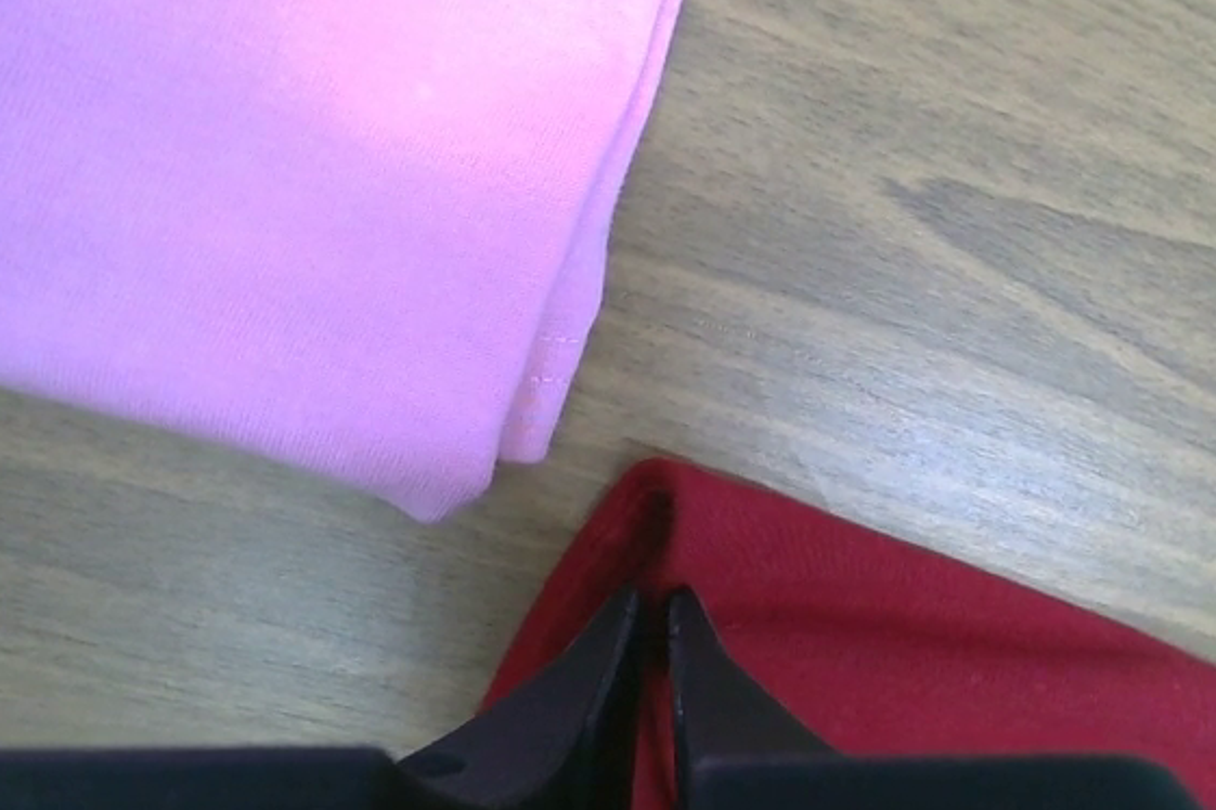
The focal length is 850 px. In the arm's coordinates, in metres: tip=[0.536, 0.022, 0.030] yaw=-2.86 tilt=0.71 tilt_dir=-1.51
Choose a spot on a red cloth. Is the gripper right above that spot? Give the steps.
Red cloth: pixel (896, 646)
Where the gripper would land: (645, 593)
Gap right in the image ≈ 0.049 m
Gap up in the image ≈ -0.013 m
Image right, in the arm's axes = (cos(yaw), sin(yaw)) = (cos(-2.86), sin(-2.86)) = (-0.961, -0.278)
Image up, in the arm's axes = (-sin(yaw), cos(yaw)) = (0.278, -0.961)
Move = gap right * image right + gap up * image up = 0.049 * (-0.961, -0.278) + (-0.013) * (0.278, -0.961) = (-0.051, -0.001) m
Goal = tip + move = (0.536, 0.022) + (-0.051, -0.001) = (0.485, 0.021) m
Length of the move = sqrt((-0.051)^2 + (-0.001)^2) = 0.051 m
Lined up (within 0.02 m)? 0.051 >= 0.02, so no
